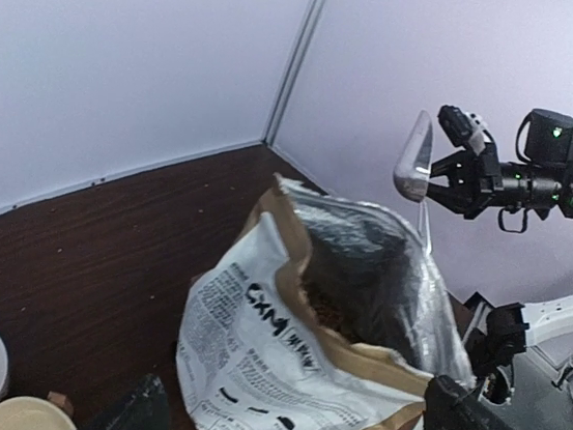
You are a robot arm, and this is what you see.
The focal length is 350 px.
Comparing how far pixel column 478, row 129 and pixel column 5, row 238 are from the camera, the nearer is pixel column 478, row 129.
Between pixel column 315, row 9 and pixel column 531, row 376, the one closer to the camera is pixel column 531, row 376.
Looking through the camera, pixel column 57, row 290 is about 431 millimetres away.
